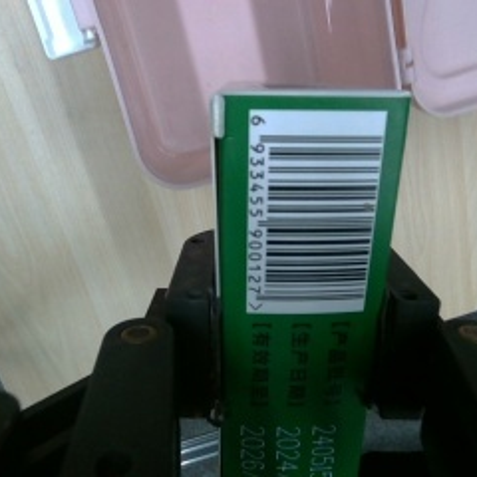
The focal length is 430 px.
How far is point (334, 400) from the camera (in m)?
0.084
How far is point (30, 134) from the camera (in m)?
0.346
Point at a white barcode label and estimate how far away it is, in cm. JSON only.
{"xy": [317, 148], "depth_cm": 6.8}
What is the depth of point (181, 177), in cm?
26.5
